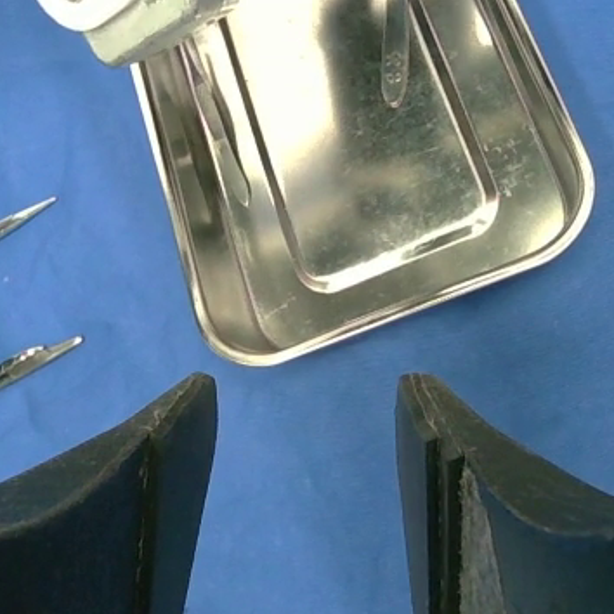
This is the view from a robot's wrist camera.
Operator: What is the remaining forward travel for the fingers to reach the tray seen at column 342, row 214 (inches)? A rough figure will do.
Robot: 6 in
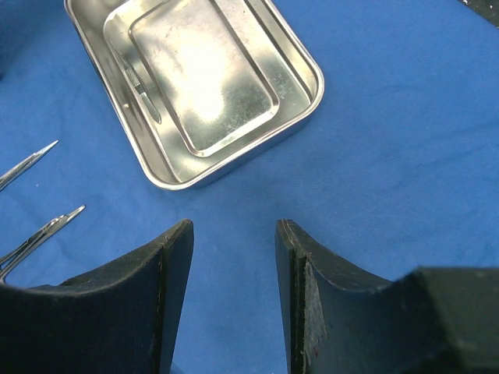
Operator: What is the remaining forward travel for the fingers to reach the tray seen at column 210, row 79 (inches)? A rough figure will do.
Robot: 7 in
